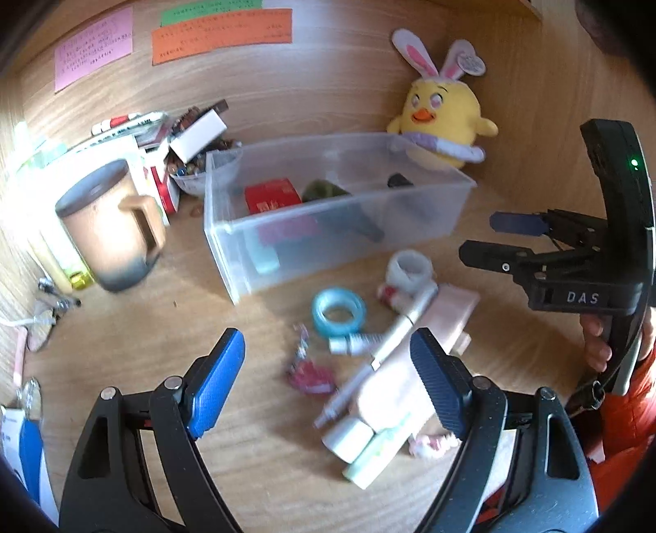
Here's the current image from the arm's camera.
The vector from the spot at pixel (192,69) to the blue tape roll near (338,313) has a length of 376mm.
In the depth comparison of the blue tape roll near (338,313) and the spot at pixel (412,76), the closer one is the blue tape roll near (338,313).
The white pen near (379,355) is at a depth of 149mm.
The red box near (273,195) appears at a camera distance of 265mm.
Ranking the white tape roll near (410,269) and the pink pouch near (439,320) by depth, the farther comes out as the white tape roll.
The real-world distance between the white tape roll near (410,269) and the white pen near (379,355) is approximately 91mm.
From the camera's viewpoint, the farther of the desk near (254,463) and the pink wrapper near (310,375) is the pink wrapper.
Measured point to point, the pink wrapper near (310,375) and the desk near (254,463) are 72mm apart.
